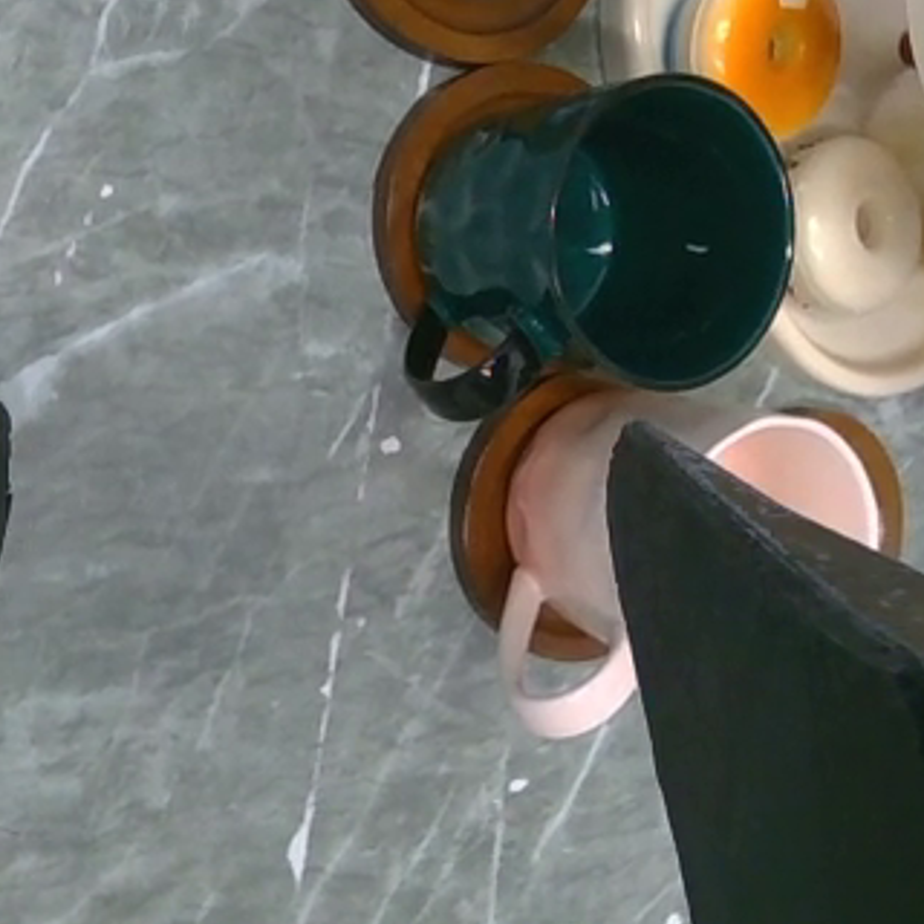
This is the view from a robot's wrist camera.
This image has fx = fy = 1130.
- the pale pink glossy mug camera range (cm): 35.6
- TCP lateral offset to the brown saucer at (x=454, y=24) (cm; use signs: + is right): +3.7
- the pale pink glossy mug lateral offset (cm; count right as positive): +14.5
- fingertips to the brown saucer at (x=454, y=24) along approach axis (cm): 22.9
